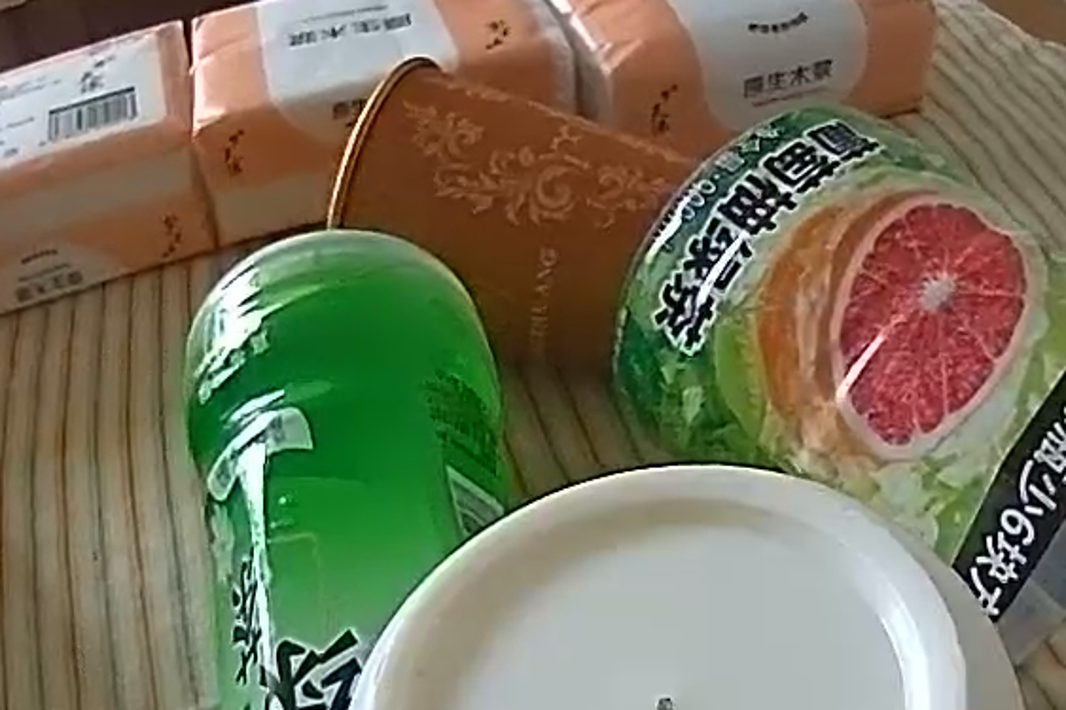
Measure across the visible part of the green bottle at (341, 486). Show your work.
True size ~ 5.7 cm
Edges: (205, 502), (506, 467)
Apparent size = sqrt((506 - 205)**2 + (502 - 467)**2) = 303 px
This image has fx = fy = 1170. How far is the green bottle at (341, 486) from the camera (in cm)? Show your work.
Depth = focal length * true size / apparent size = 1170 * 5.7 / 303 = 22.0 cm
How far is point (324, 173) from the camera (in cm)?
32.3
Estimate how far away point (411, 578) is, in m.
0.182
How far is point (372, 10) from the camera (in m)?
0.344
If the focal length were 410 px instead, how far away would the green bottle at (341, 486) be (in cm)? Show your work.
Depth = focal length * true size / apparent size = 410 * 5.7 / 303 = 7.7 cm
